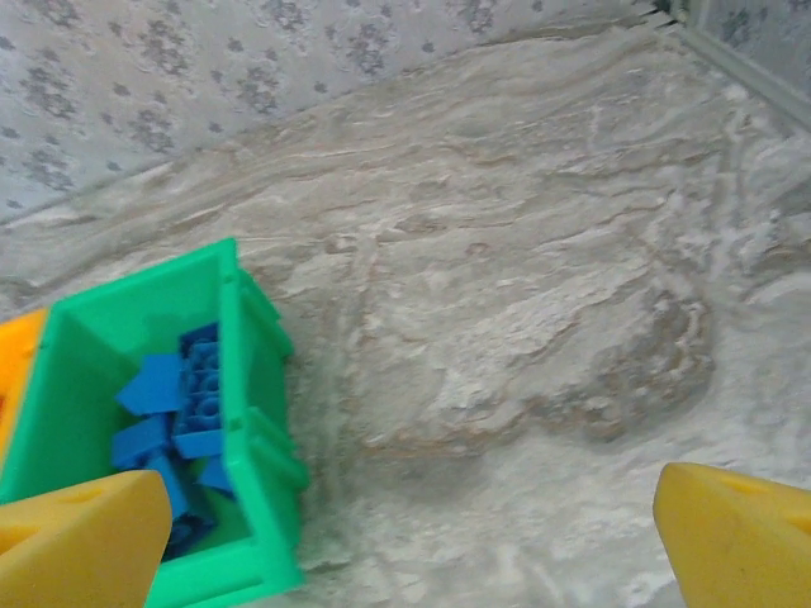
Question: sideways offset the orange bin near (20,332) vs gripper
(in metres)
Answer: left by 0.228

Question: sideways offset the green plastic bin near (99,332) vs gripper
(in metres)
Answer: left by 0.192

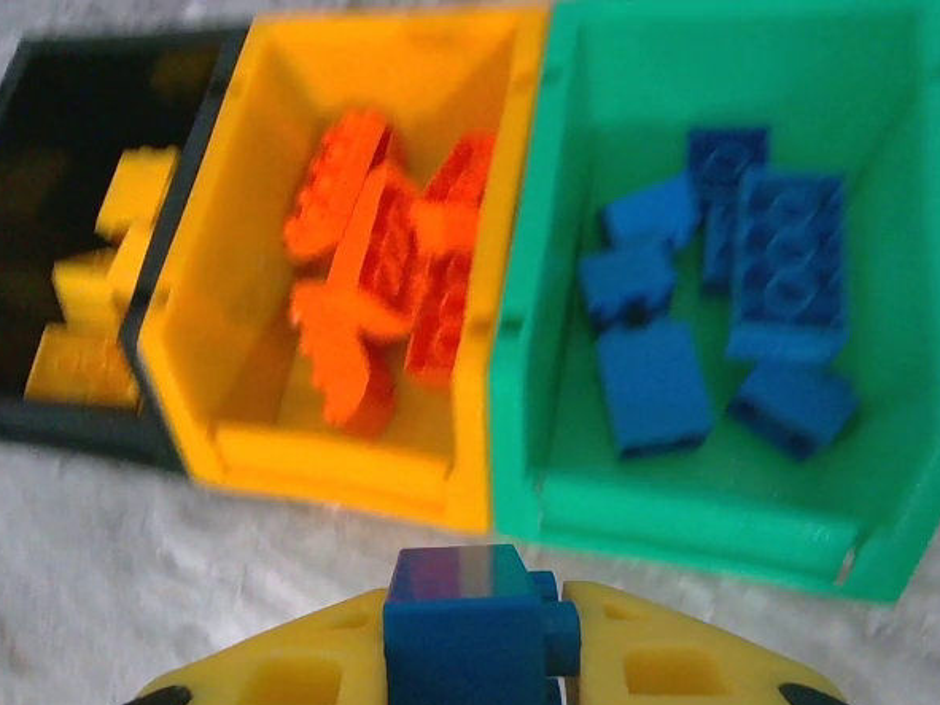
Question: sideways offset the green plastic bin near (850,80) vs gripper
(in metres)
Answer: right by 0.126

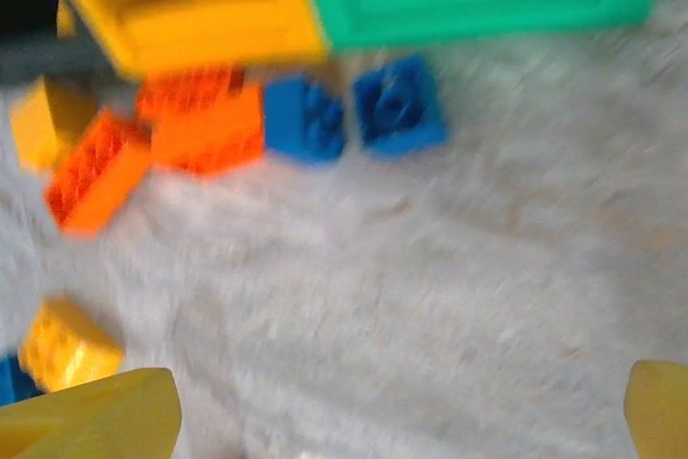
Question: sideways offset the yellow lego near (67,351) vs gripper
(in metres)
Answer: left by 0.168

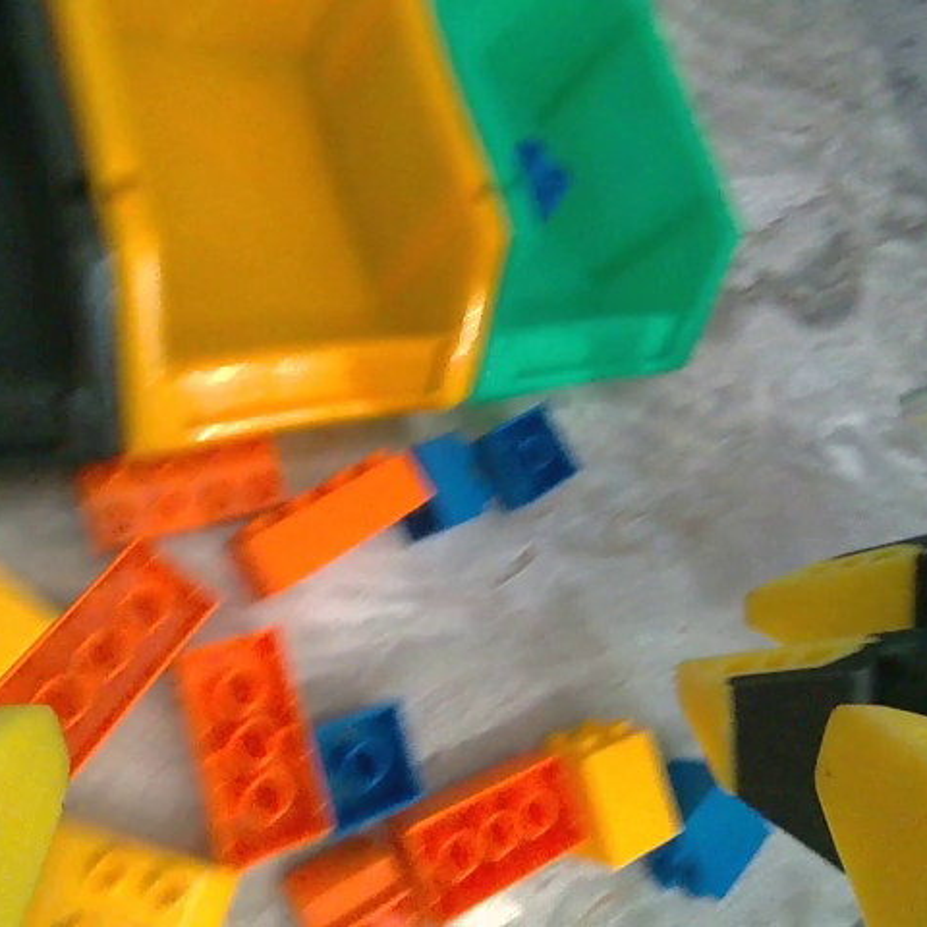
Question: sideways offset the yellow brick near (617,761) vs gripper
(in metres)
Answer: right by 0.064

